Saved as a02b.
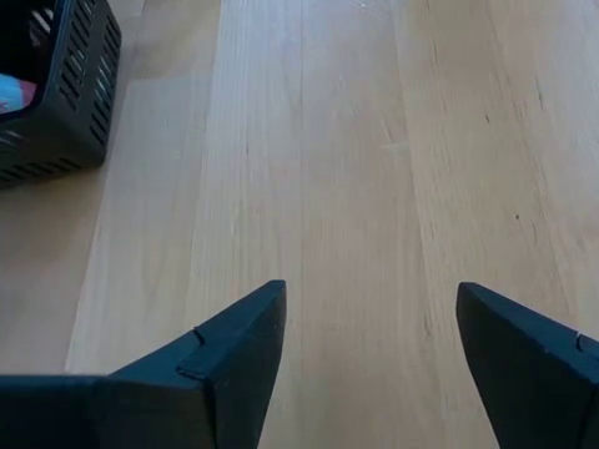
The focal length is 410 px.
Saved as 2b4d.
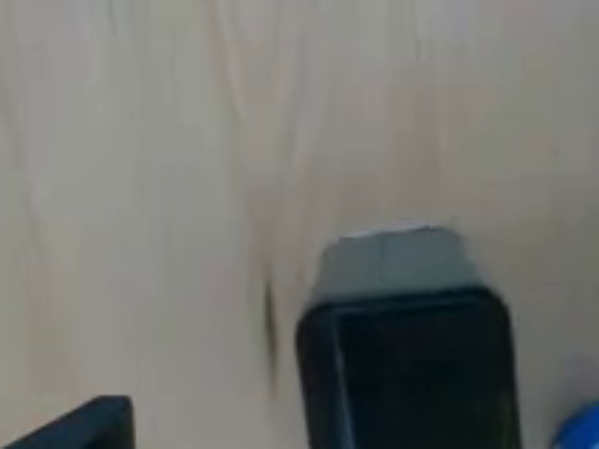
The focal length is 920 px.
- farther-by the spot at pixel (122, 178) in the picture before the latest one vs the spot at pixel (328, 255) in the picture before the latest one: 0.037 m
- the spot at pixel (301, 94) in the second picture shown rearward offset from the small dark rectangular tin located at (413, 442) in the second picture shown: 0.077 m
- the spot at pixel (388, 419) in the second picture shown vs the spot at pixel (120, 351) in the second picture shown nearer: the spot at pixel (388, 419) in the second picture shown
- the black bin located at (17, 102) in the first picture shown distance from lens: 0.175 m
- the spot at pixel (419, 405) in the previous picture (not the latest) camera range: 0.130 m
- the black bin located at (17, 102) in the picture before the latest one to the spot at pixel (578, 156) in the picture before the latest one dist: 0.230 m
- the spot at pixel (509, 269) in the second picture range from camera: 0.209 m
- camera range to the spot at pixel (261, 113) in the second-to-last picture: 0.193 m
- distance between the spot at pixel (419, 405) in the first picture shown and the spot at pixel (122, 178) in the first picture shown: 0.161 m
